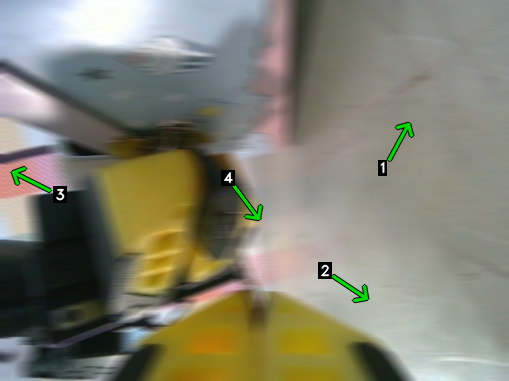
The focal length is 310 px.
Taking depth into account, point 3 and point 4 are 0.630 metres apart.
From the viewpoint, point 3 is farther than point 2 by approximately 0.560 metres.
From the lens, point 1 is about 0.084 metres away.
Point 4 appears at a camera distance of 0.378 metres.
